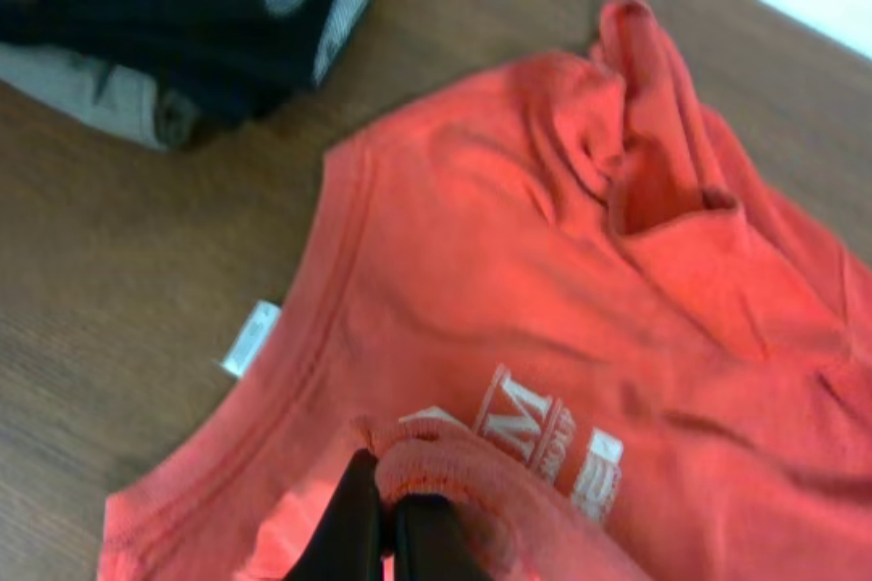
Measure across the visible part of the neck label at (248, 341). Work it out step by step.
Actual span: about 3.6 cm
Opposite edges: (231, 373), (272, 302)
Span in pixels = sqrt((272 - 231)^2 + (373 - 302)^2) = 82 px
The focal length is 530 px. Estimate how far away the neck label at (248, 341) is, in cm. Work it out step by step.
Depth = focal length * actual span / span in pixels = 530 * 3.6 / 82 = 23.3 cm
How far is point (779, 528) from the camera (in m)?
0.231
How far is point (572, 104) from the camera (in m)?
0.246
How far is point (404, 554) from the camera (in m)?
0.062
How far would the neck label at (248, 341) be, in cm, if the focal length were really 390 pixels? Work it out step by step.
Depth = focal length * actual span / span in pixels = 390 * 3.6 / 82 = 17.1 cm
